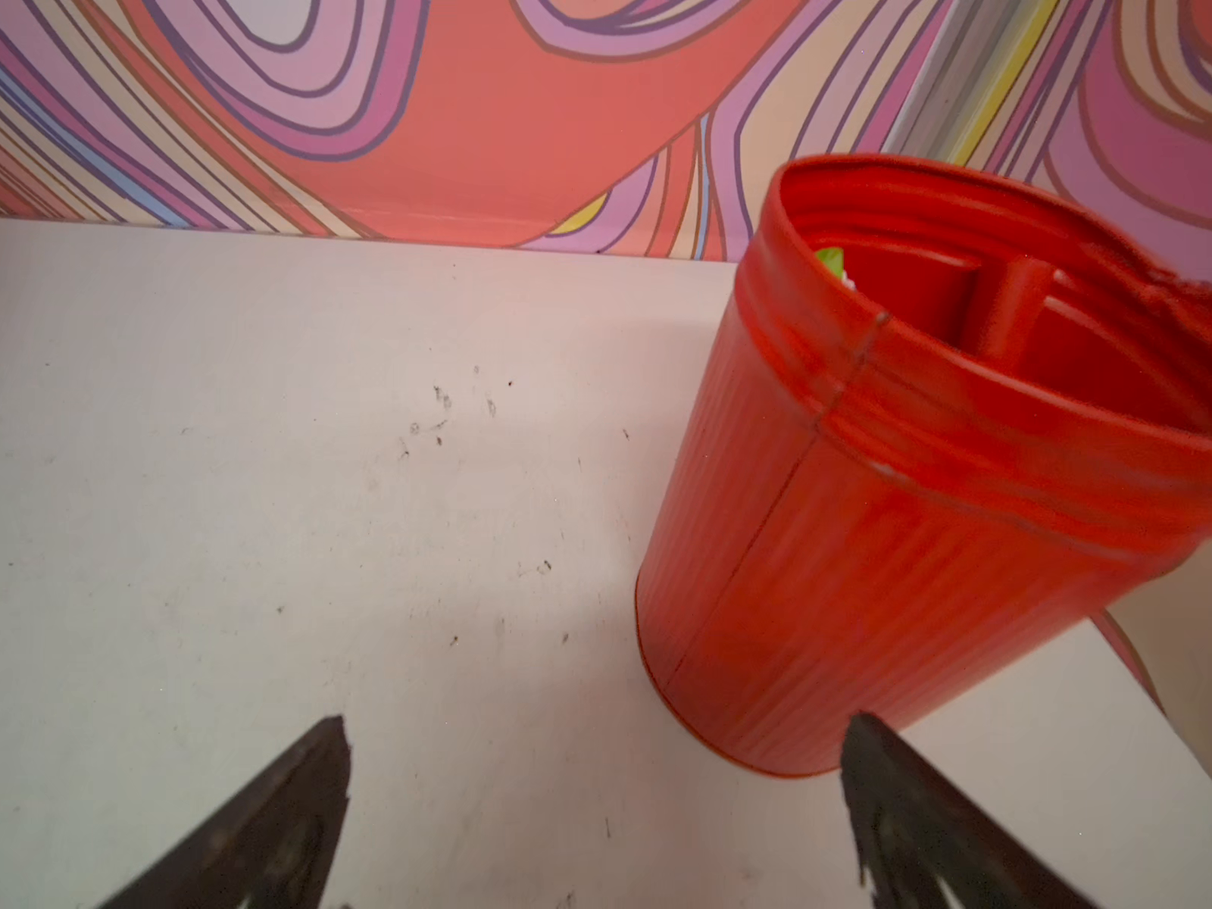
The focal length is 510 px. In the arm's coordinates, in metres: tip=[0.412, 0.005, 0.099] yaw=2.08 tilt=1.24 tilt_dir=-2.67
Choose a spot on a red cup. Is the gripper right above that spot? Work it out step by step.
Red cup: pixel (924, 510)
Going straight down, the gripper lands at: (560, 836)
Gap right in the image ≈ 0.052 m
Gap up in the image ≈ 0.024 m
Image right, in the arm's axes = (cos(yaw), sin(yaw)) = (cos(2.08), sin(2.08)) = (-0.487, 0.873)
Image up, in the arm's axes = (-sin(yaw), cos(yaw)) = (-0.873, -0.487)
Move = gap right × image right + gap up × image up = 0.052 × (-0.487, 0.873) + 0.024 × (-0.873, -0.487) = (-0.046, 0.034) m
Target = tip + move = (0.412, 0.005) + (-0.046, 0.034) = (0.366, 0.039) m
Distance to move = √((-0.046)² + 0.034²) = 0.057 m
Lined up (within 0.02 m)? 0.057 ≥ 0.02, so no
